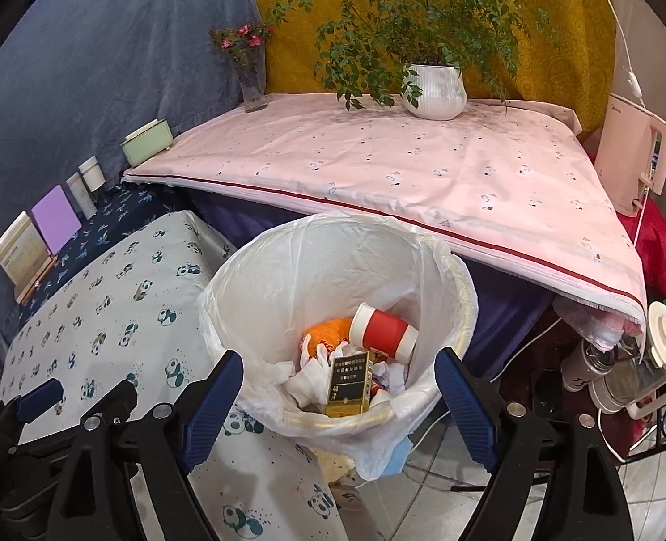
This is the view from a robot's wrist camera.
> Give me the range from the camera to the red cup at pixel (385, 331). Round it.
about 14 in
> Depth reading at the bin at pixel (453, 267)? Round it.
about 10 in
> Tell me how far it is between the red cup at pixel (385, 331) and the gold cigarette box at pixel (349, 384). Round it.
about 3 in
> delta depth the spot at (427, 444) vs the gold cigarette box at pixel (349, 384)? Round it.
about 17 in
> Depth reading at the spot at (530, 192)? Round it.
about 12 in
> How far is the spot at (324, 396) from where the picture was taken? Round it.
about 14 in
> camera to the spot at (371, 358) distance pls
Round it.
about 13 in
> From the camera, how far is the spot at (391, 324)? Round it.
about 14 in
